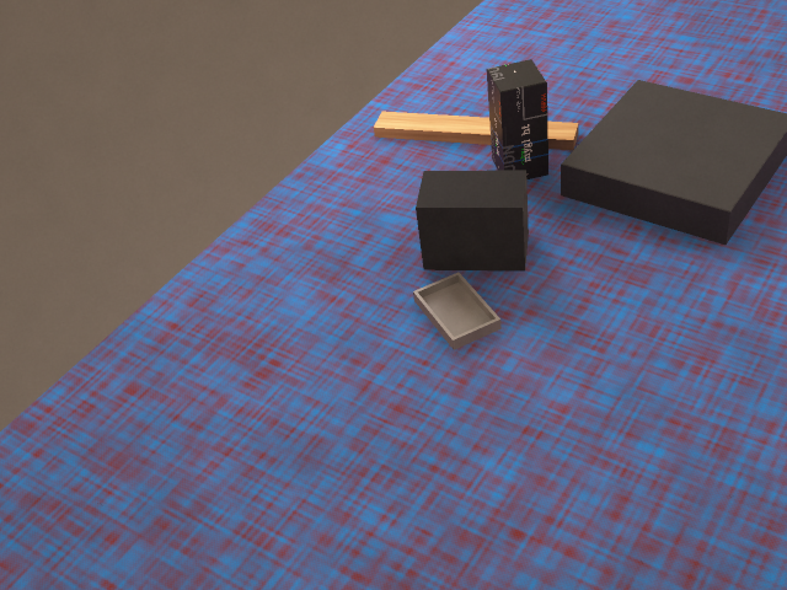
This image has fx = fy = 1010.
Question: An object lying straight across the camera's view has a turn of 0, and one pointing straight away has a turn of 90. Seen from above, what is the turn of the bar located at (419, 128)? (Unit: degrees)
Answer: 17

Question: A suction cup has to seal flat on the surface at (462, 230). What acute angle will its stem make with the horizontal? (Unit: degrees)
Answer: 0

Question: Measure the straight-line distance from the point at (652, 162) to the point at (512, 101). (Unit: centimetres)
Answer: 13.2

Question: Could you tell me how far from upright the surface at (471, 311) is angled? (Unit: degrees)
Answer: 90

